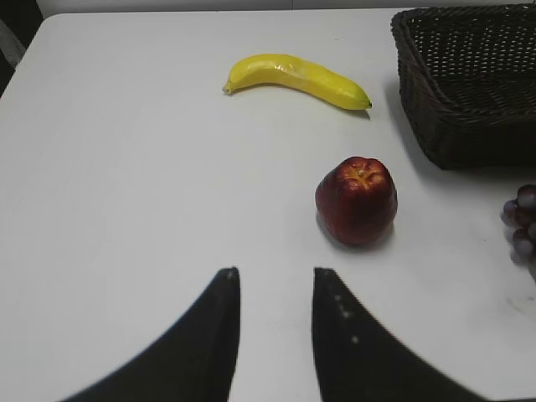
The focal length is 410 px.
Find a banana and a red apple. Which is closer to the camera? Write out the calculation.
Banana: at (297, 78), depth ≈ 50.7 cm
Red apple: at (356, 199), depth ≈ 33.3 cm
Comparison: 33.3 < 50.7
Closer: red apple
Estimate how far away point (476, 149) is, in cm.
39.2
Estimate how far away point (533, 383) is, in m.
0.297
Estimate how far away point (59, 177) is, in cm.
44.5
